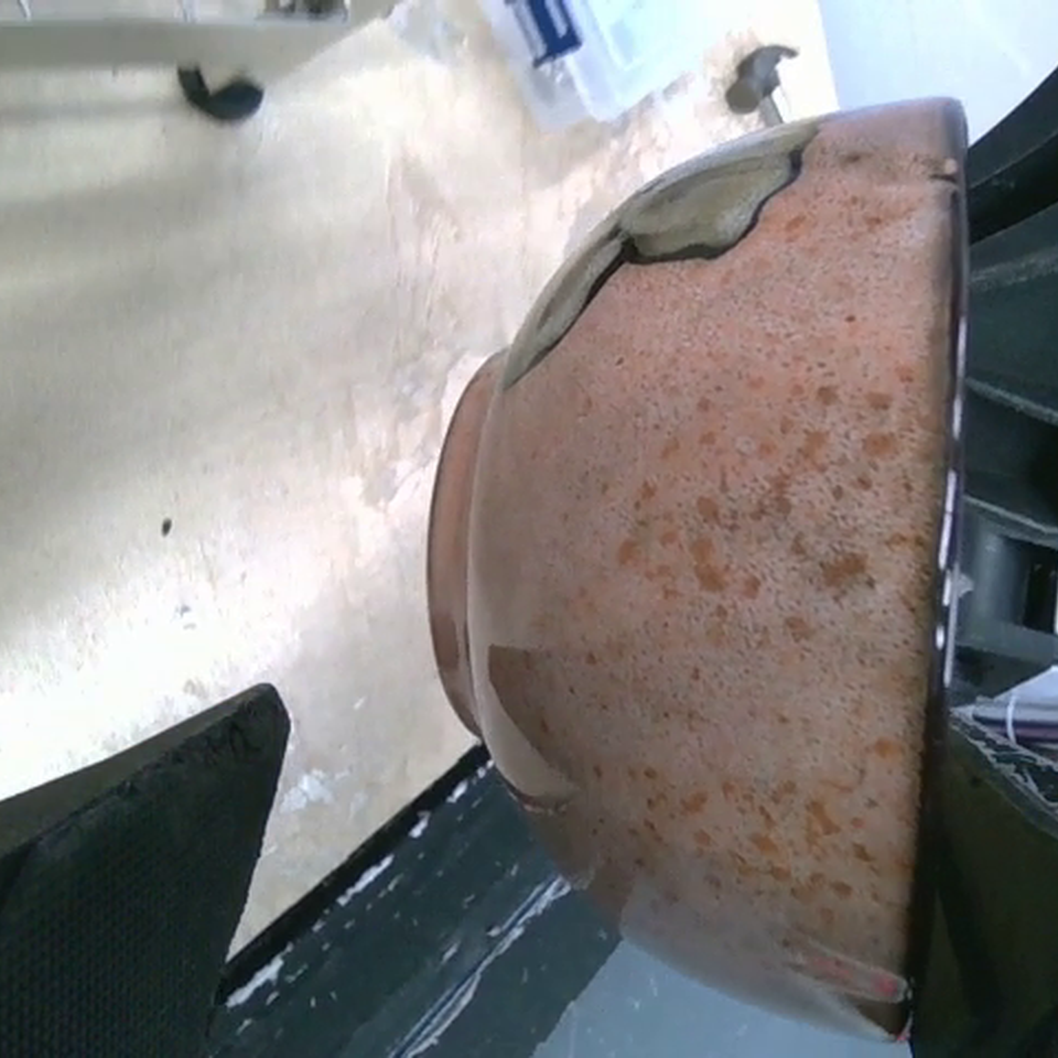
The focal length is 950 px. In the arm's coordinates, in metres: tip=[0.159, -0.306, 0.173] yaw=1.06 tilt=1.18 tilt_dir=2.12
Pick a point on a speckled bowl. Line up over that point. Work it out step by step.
Speckled bowl: pixel (695, 494)
Spot straight below the gripper: (114, 669)
Offset right in the image ≈ -0.030 m (measured in the arm's xy plane; from this camera angle, the point appears right of the landing spot)
Offset up in the image ≈ 0.025 m
Image right, in the arm's axes = (cos(yaw), sin(yaw)) = (cos(1.06), sin(1.06)) = (0.489, 0.872)
Image up, in the arm's axes = (-sin(yaw), cos(yaw)) = (-0.872, 0.489)
Move = offset right · image right + offset up · image up = -0.030 · (0.489, 0.872) + 0.025 · (-0.872, 0.489) = (-0.036, -0.014) m
Goal = tip + move = (0.159, -0.306) + (-0.036, -0.014) = (0.123, -0.320) m
Length of the move = √((-0.036)² + (-0.014)²) = 0.039 m
Lined up before the move (within 0.02 m)? 0.039 ≥ 0.02, so no
